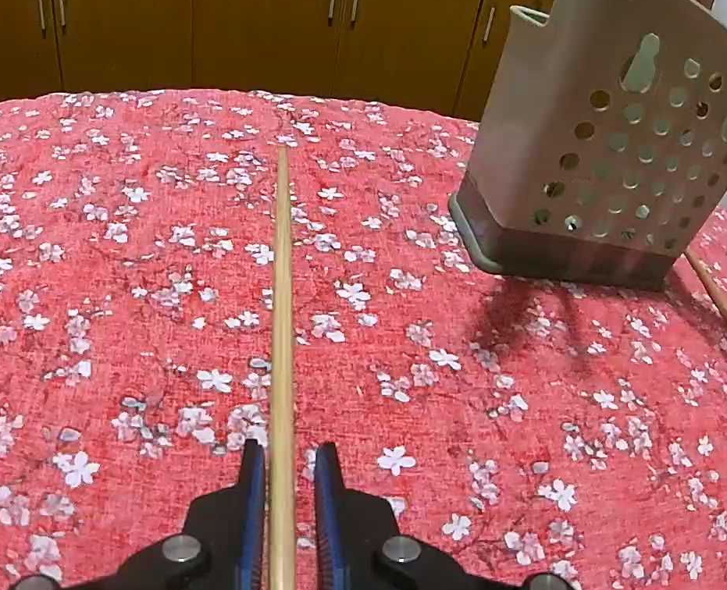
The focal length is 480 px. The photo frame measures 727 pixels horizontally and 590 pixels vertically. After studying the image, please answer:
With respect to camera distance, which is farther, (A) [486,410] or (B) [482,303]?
(B) [482,303]

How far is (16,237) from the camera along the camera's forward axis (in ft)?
0.540

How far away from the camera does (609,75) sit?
0.142 m

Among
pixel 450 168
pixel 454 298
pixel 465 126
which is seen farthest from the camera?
pixel 465 126

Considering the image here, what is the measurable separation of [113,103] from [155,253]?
0.518 feet

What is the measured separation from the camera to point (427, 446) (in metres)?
0.140

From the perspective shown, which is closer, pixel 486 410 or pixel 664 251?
pixel 486 410

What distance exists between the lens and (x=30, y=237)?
0.546 ft

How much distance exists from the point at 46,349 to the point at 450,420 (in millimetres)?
135

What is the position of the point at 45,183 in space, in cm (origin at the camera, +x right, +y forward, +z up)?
(-15.2, 19.4, 6.0)

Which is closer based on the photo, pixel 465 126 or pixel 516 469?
pixel 516 469

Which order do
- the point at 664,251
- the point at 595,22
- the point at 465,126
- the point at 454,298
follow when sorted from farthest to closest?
the point at 465,126 → the point at 664,251 → the point at 454,298 → the point at 595,22

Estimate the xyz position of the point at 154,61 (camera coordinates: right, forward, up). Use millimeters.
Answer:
(-532, 1095, 648)

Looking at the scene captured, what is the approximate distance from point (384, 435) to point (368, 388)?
1.7 centimetres

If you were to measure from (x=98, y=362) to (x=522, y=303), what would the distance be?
165 millimetres

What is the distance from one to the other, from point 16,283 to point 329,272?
0.404 feet

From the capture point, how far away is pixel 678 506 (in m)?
0.140

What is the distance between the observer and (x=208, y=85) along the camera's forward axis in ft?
3.893

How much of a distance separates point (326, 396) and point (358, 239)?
0.264ft

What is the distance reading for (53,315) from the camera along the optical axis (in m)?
0.142

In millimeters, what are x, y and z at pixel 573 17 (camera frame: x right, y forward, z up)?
(74, 131, 94)

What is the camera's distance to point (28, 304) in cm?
14.3

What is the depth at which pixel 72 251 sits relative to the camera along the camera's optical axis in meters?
0.165
